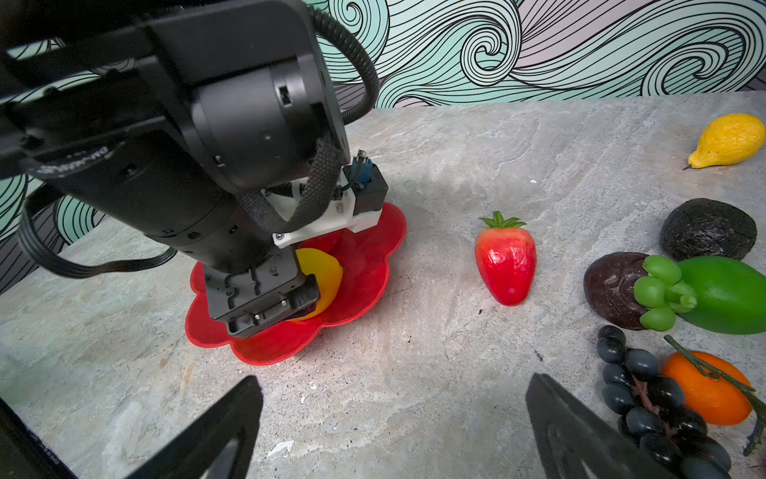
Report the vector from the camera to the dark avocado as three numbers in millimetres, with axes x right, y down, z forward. 265, -4, 228
